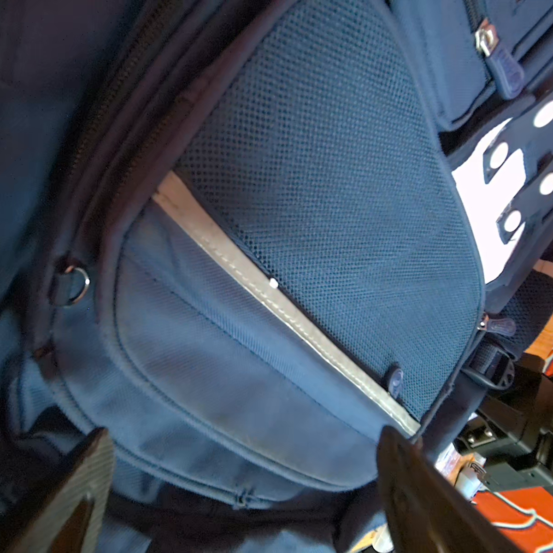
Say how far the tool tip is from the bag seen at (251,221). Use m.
roughly 0.071 metres
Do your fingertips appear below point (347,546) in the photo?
no
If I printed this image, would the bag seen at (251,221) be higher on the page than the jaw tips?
yes
